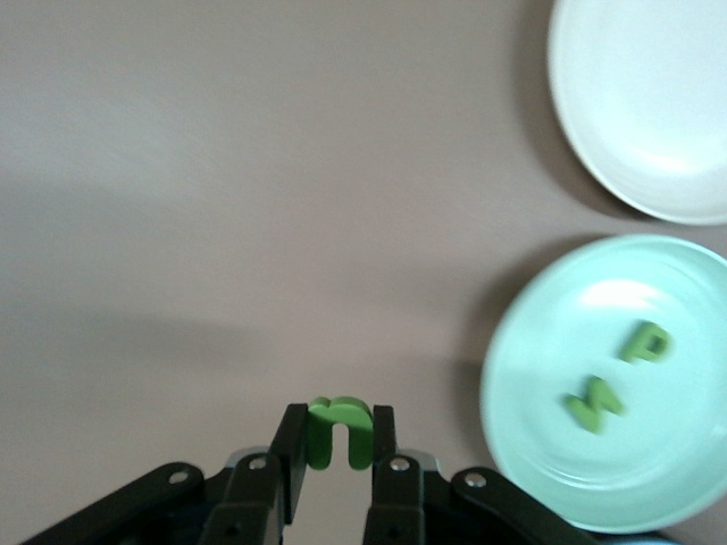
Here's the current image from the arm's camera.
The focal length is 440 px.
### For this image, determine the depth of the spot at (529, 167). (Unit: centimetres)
28.6cm.

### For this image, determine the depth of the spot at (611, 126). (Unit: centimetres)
28.1cm.

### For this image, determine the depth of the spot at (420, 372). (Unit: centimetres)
29.7cm.

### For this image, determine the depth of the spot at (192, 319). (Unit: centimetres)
28.1cm.

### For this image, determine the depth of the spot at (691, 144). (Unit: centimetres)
28.8cm.

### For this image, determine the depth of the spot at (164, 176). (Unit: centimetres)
26.9cm.

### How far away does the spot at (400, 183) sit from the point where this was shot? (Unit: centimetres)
28.0cm.

